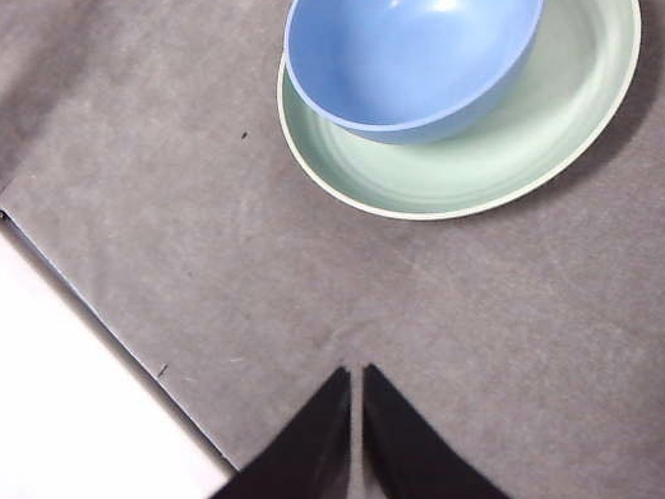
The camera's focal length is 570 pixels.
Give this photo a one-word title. Tableware
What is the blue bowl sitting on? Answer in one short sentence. The blue bowl is sitting on a pale green plate.
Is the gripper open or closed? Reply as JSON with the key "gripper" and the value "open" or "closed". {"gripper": "closed"}
Seen from the camera, which is farther off, the spot at column 657, row 308 or the spot at column 156, row 123? spot at column 156, row 123
What's the camera depth reading for the green plate located at column 546, row 110, in inches? Digits only. 11.9
is the camera less than 30 inches away from the blue bowl located at column 412, row 32 yes
Which sits further from the lens, the spot at column 246, row 115 or the spot at column 467, row 134? spot at column 246, row 115
